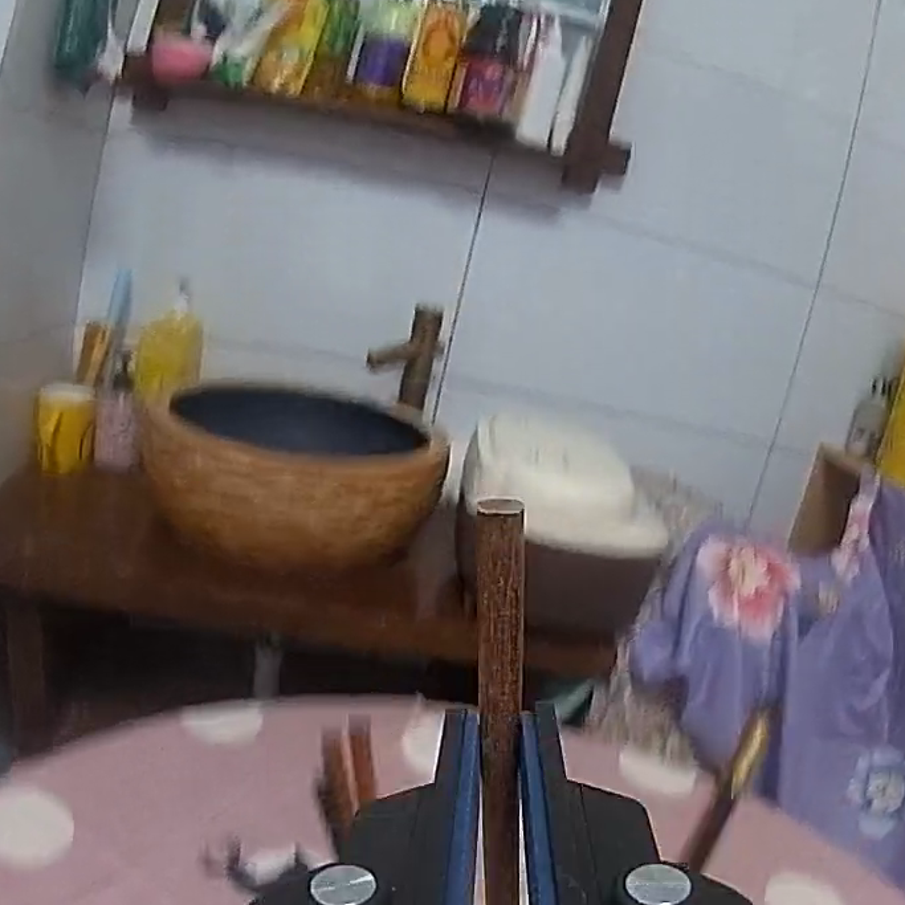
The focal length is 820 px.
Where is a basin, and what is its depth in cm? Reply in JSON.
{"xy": [266, 473], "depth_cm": 81.8}
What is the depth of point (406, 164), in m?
1.13
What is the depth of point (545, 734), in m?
0.11
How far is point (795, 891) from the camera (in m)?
0.56
